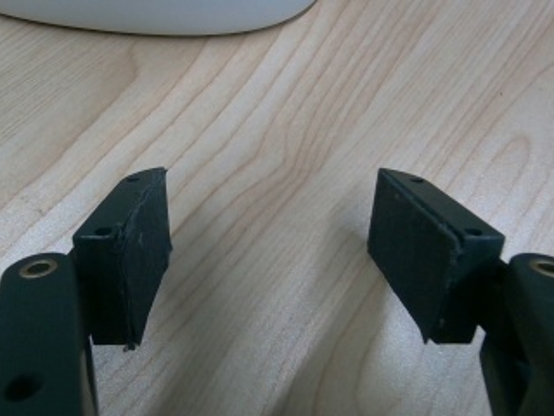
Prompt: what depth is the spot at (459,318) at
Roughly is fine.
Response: Around 70 mm.

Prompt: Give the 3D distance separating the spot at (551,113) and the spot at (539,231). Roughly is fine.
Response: Around 49 mm.

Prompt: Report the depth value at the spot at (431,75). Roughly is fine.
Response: Around 144 mm.

